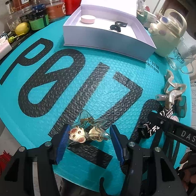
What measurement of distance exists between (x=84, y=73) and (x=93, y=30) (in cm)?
9.6

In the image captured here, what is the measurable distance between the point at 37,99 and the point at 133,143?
15.9cm

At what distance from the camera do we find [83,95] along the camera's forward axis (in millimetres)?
158

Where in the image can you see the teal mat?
(59, 84)

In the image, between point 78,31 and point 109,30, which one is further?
point 109,30

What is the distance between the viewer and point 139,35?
242 millimetres

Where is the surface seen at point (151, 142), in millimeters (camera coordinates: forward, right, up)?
(153, 114, -90)

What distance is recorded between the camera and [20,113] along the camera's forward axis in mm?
122

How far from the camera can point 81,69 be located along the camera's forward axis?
0.175 meters

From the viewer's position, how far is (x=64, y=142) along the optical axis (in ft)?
0.282

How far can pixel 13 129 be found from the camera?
0.353ft

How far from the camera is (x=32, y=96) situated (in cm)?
13.7

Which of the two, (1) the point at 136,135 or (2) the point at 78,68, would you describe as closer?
(1) the point at 136,135

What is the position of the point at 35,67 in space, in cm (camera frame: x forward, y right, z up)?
(15.8, -13.3, 6.8)

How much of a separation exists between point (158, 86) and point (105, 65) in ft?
0.484

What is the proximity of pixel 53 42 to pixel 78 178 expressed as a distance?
304 mm

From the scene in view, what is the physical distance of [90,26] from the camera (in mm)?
146

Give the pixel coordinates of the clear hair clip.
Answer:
(89, 129)

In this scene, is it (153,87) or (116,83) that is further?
(153,87)
